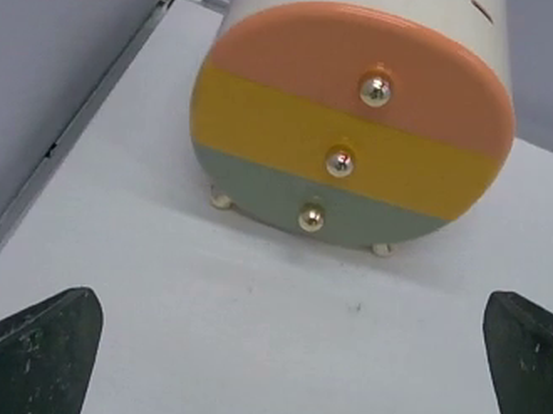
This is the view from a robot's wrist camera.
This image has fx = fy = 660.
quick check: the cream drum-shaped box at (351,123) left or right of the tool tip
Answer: right
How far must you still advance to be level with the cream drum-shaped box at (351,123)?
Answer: about 23.2 centimeters
